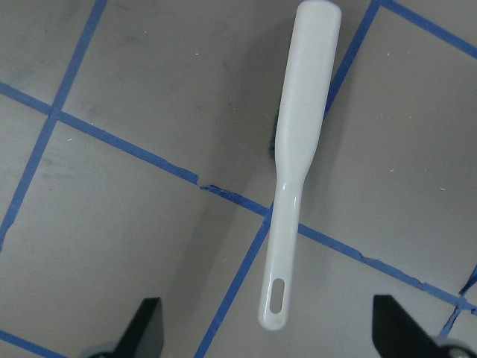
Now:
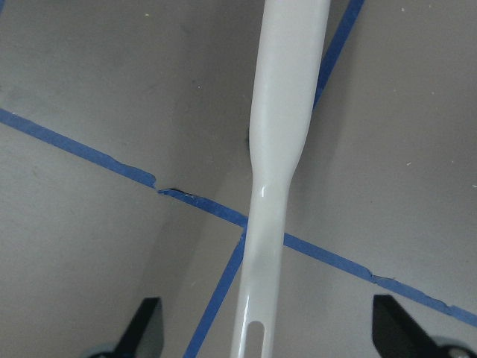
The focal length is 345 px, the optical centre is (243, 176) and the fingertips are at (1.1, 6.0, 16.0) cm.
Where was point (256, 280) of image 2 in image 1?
[279, 251]
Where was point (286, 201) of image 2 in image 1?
[301, 195]
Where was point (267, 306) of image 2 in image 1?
[287, 269]
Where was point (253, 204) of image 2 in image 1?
[277, 197]
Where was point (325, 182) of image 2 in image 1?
[327, 182]
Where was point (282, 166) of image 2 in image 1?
[299, 170]
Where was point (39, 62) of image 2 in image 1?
[113, 87]
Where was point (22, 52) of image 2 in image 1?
[101, 79]
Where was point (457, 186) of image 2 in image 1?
[428, 188]
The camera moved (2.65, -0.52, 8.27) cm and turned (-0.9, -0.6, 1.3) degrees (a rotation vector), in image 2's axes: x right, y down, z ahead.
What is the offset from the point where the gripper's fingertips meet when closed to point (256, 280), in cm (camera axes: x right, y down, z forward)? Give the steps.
Match in image 1: (279, 251)
Lens distortion: small
With the camera's turn undone = (279, 251) rotated by (0.9, 0.6, -1.3) degrees = (284, 245)
Shift in y = 245 - 280 = -35 px
Pixels from centre = 245 - 176 = 69 px
Depth = (focal length * move down - pixels from centre * move ahead) / shift = (345 * (-0.52) - 69 * 8.27) / (-35) = (-179.4 - 570.63) / (-35) = -750.03 / (-35) = 21.4 cm
Right of the camera = (x - centre x) * depth / focal length = (256 - 243) * 21.4 / 345 = 0.8 cm
Down from the camera = (y - centre y) * depth / focal length = (280 - 176) * 21.4 / 345 = 6.5 cm
From the fingertips = (right, down, depth) - fingertips = (0.8, 6.5, 21.4) - (1.1, 6.0, 16.0) = (-0.3, 0.5, 5.4) cm
Between the fingers? no
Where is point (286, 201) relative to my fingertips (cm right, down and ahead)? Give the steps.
Match in image 1: (301, 195)
Lens distortion: small
With the camera's turn undone = (301, 195) rotated by (0.9, 0.6, -1.3) degrees = (305, 188)
Shift in x = 305 - 286 = 19 px
Pixels from centre = 305 - 243 = 62 px
Depth = (focal length * move right - pixels from centre * move ahead) / shift = (345 * 2.65 - 62 * 8.27) / 19 = (914.25 - 512.74) / 19 = 401.51 / 19 = 21.1 cm
Right of the camera = (x - centre x) * depth / focal length = (286 - 243) * 21.1 / 345 = 2.6 cm
Down from the camera = (y - centre y) * depth / focal length = (201 - 176) * 21.1 / 345 = 1.5 cm
From the fingertips = (right, down, depth) - fingertips = (2.6, 1.5, 21.1) - (1.1, 6.0, 16.0) = (1.5, -4.5, 5.1) cm
Between the fingers? no
